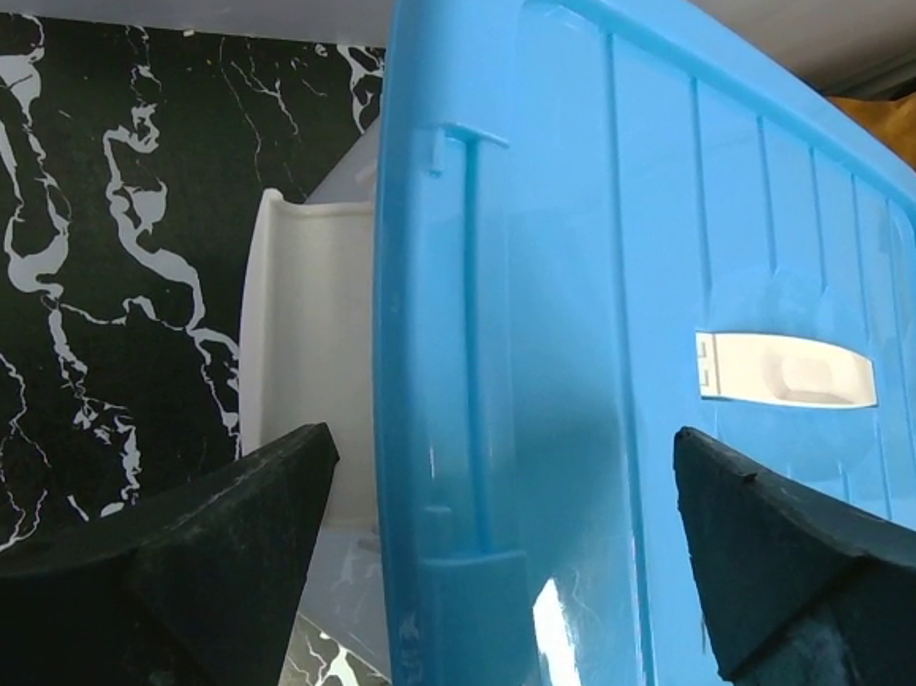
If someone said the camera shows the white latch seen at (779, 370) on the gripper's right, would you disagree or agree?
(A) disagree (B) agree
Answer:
(B)
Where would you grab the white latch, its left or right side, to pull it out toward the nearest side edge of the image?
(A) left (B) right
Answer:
(B)
